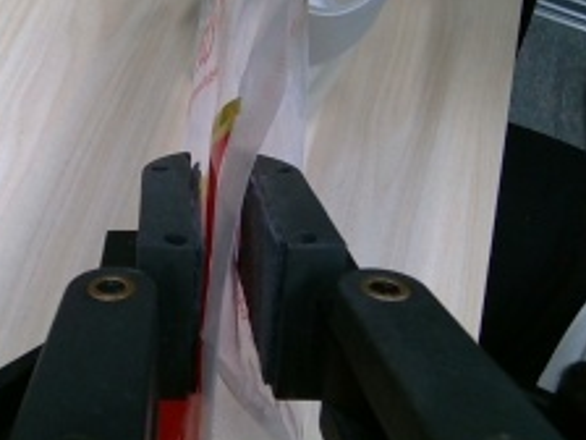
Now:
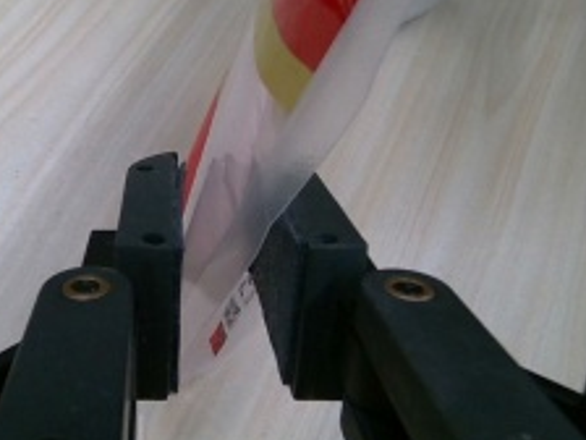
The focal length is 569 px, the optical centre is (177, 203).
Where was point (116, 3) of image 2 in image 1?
[37, 150]
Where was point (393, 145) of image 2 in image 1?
hidden
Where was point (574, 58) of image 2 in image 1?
[451, 123]
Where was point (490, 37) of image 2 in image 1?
[377, 116]
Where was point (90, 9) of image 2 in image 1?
[14, 160]
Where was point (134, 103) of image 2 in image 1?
[69, 254]
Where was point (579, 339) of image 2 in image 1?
hidden
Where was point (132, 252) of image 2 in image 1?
on the gripper
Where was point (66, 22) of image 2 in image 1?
out of view
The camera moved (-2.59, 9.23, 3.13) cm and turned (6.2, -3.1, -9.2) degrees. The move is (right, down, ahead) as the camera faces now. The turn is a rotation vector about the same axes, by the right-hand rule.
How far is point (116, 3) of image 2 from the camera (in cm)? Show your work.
In image 1: (37, 150)
Lens distortion: small
Without the rotation = (37, 150) rotated by (-6.2, 3.1, 9.2) degrees = (75, 193)
Parallax in y = 193 - 3 = 190 px
Pixels from centre = 193 - 203 = -10 px
Depth = (focal length * move down - pixels from centre * move ahead) / parallax = (569 * 9.23 - (-10) * 3.13) / 190 = (5251.87 - (-31.3)) / 190 = 5283.17 / 190 = 27.8 cm
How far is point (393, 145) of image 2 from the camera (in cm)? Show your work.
In image 1: hidden, so can't triangulate
Depth ~ 25.5 cm
